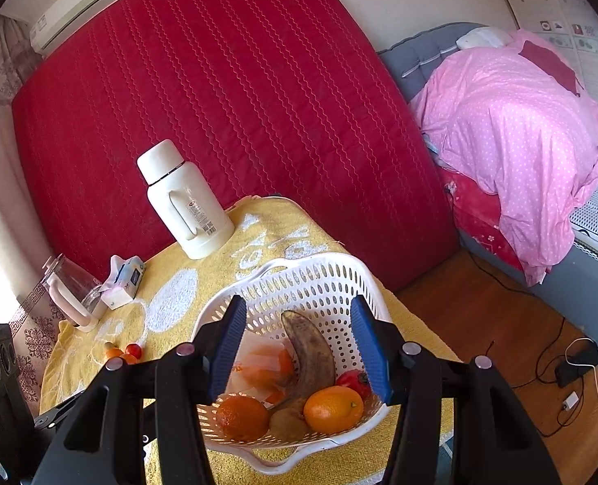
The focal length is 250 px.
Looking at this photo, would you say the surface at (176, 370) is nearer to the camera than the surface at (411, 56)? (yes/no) yes
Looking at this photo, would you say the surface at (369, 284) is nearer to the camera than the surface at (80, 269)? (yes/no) yes
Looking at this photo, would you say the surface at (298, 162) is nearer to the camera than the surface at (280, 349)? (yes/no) no
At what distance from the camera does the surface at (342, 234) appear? 38.3in
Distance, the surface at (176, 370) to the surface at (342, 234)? 36.8in
